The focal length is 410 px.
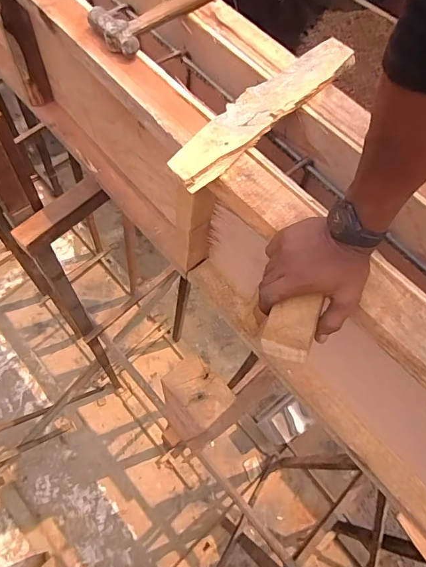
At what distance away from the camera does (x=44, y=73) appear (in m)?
0.912

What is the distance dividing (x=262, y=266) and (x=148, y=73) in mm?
353

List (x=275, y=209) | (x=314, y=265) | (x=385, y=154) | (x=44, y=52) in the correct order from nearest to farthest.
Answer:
1. (x=385, y=154)
2. (x=314, y=265)
3. (x=275, y=209)
4. (x=44, y=52)

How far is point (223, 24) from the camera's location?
0.611 m

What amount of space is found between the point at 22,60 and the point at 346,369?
3.089ft

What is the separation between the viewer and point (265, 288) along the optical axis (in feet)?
1.525

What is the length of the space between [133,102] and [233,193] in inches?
7.86

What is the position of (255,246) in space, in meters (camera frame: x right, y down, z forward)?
(0.066, -0.069, 0.680)

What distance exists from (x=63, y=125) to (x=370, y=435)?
0.940 m

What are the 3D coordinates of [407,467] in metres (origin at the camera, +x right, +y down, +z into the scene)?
(0.335, 0.313, 0.759)

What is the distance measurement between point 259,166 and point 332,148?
0.117 m

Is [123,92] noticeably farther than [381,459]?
No

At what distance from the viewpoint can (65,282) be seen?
125.7cm

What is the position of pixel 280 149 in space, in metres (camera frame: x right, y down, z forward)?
(0.098, -0.209, 0.610)

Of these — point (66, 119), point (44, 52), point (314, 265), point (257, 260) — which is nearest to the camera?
point (314, 265)

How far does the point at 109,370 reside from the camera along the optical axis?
2.472m

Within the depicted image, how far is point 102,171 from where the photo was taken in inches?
35.77

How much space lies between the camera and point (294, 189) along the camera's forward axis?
51.7 centimetres

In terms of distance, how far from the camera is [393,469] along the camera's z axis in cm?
75.5

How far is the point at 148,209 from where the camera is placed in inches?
35.26

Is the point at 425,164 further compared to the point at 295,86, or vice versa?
the point at 295,86

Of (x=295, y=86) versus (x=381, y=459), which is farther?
(x=381, y=459)

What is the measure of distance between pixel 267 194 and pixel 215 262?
338 millimetres
